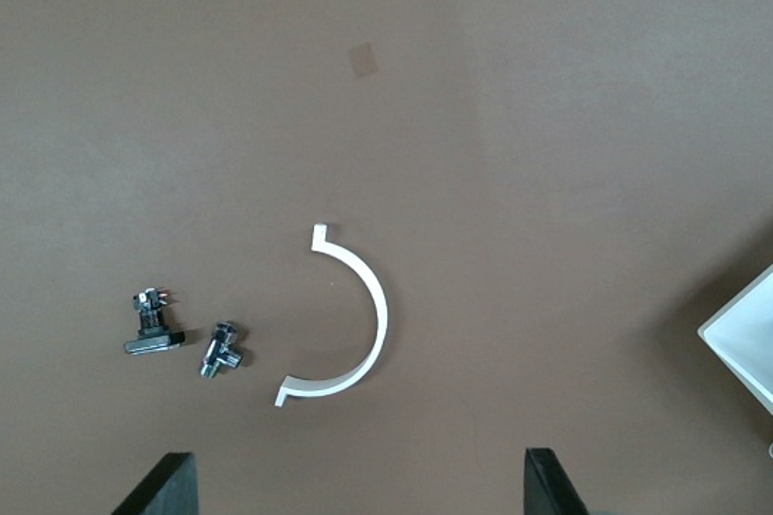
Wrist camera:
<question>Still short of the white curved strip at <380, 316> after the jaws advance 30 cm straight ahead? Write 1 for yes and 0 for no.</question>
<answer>1</answer>
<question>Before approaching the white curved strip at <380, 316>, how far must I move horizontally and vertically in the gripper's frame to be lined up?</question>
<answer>0.9 cm left; 3.7 cm down</answer>
